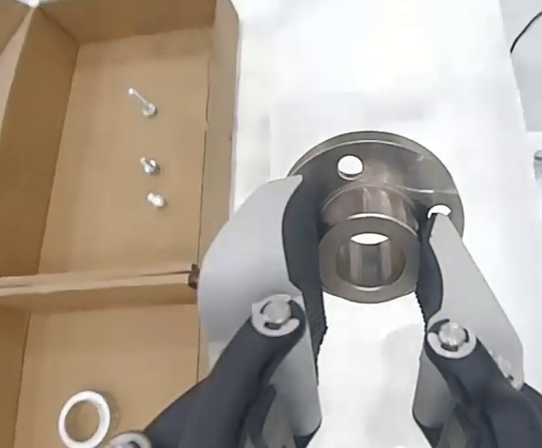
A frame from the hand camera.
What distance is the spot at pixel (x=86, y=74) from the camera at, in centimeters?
57.5 cm

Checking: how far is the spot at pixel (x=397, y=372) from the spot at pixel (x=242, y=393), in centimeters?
32.9 cm

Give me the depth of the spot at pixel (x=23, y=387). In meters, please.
0.468 m

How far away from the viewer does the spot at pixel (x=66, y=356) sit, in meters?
0.465 m

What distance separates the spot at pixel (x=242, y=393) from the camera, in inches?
2.9 in

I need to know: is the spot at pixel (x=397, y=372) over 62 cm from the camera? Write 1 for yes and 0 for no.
0

